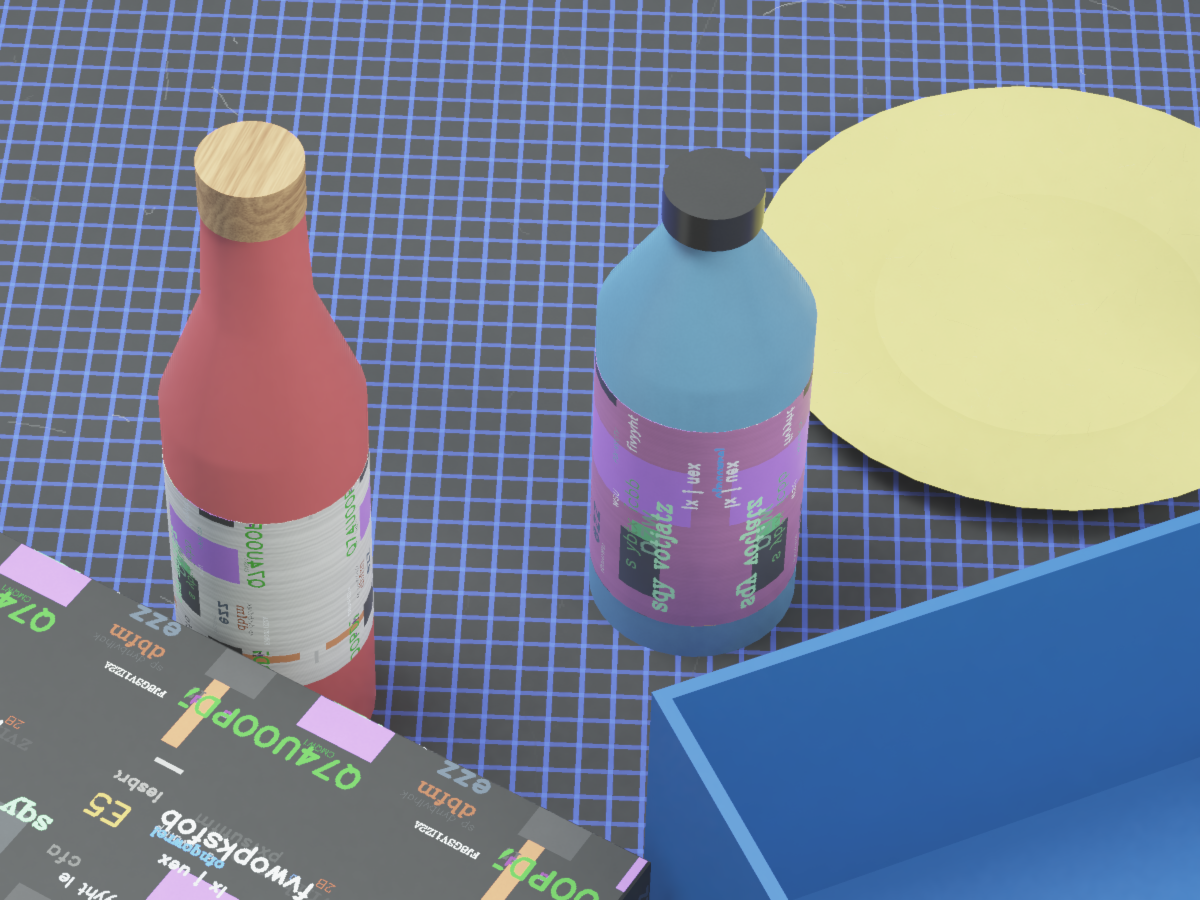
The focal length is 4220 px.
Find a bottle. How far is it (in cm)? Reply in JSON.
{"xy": [700, 419], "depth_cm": 124.9}
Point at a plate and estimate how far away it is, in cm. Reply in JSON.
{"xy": [1008, 294], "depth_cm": 143.6}
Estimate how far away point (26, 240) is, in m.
1.449
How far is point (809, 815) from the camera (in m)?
1.235
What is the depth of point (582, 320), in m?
1.429
